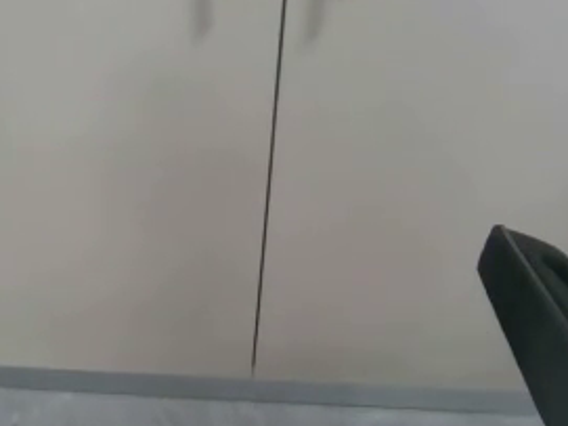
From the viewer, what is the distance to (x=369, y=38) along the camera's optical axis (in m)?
0.51

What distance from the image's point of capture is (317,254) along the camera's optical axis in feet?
2.10

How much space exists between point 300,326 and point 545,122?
29.1 cm

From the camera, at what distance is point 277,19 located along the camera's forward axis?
0.50 metres

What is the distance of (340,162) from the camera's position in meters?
0.57

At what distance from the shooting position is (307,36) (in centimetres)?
50.4

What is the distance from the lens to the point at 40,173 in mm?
558

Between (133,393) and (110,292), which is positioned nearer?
(110,292)

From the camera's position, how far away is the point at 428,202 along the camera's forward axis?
610 millimetres

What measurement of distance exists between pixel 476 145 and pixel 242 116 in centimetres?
18.7

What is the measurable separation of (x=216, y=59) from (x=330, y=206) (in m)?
0.17

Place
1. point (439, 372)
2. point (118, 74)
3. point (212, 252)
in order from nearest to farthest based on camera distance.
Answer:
point (118, 74), point (212, 252), point (439, 372)

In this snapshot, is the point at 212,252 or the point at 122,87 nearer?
the point at 122,87

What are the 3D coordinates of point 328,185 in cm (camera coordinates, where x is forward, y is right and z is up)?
(59.0, 3.4, 2.2)

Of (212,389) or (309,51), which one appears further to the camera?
(212,389)

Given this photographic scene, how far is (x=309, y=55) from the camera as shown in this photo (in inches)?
20.22

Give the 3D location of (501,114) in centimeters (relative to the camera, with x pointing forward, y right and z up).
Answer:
(56.0, 16.1, 7.3)

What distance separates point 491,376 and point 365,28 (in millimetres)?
441

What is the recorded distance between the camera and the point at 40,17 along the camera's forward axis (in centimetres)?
47.8

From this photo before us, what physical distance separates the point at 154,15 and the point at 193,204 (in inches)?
6.62

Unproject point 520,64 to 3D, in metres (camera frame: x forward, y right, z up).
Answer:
(0.534, 0.166, 0.105)

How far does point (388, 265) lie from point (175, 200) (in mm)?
209

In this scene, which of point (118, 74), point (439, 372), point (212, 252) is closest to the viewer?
point (118, 74)
